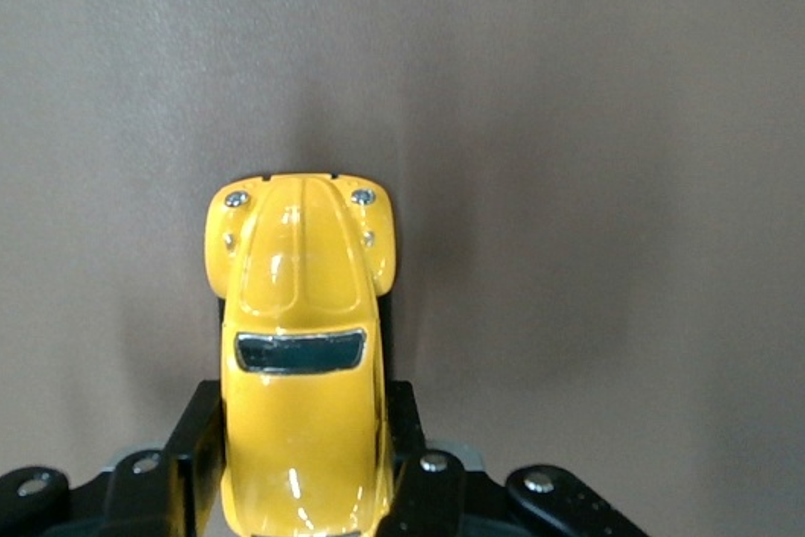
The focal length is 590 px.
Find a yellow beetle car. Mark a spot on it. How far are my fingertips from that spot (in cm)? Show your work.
Where the fingertips would meet: pixel (303, 412), depth ≈ 16.4 cm
Yellow beetle car: pixel (300, 343), depth ≈ 13.1 cm
Ahead = object depth - fingertip depth = 13.1 - 16.4 = -3.3 cm
Right of the fingertips ≈ 0.1 cm
Down from the fingertips ≈ -2.8 cm
Straight-line distance = sqrt(ahead^2 + right^2 + down^2) = sqrt((-3.3)^2 + 0.1^2 + (-2.8)^2) = 4.3 cm
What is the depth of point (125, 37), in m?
0.148
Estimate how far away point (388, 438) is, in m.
0.133
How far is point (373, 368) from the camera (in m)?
0.136
